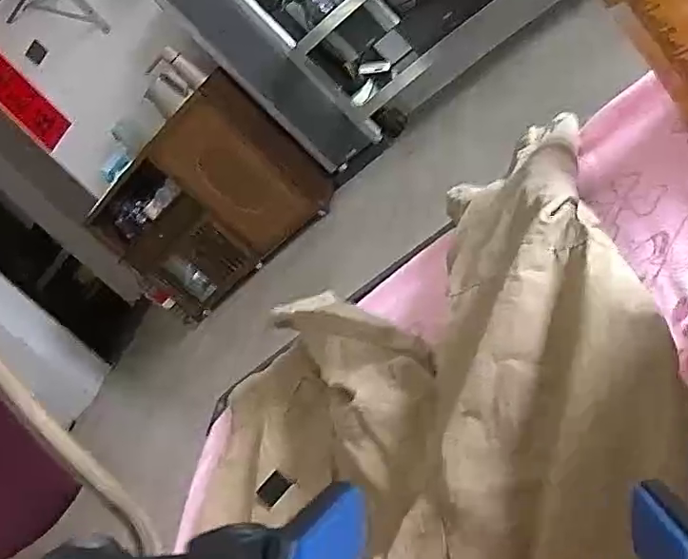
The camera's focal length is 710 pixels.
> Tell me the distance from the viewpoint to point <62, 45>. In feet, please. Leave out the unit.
8.4
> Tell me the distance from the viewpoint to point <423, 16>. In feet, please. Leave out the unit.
7.3
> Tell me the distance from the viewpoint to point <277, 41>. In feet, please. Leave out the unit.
7.5
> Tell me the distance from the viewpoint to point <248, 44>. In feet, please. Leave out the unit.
7.5
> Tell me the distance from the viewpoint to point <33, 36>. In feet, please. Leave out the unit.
8.4
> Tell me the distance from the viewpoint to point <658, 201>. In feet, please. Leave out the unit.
1.3
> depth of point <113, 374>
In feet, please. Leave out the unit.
12.1
